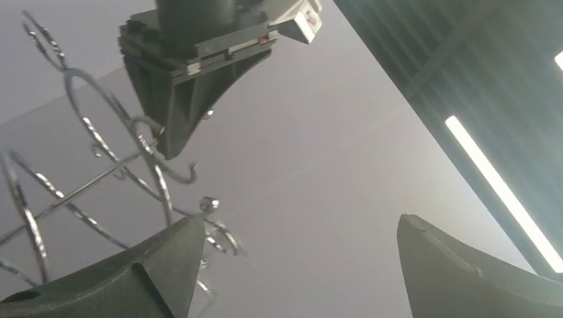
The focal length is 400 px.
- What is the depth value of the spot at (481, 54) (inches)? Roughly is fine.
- 84 in
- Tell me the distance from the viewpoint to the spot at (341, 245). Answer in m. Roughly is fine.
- 0.79 m
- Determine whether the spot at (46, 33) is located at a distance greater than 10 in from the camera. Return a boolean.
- true
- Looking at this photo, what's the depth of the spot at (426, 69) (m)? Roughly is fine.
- 2.53 m
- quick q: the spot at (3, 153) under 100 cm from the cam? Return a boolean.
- true
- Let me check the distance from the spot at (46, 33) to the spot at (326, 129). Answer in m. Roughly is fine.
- 0.53 m
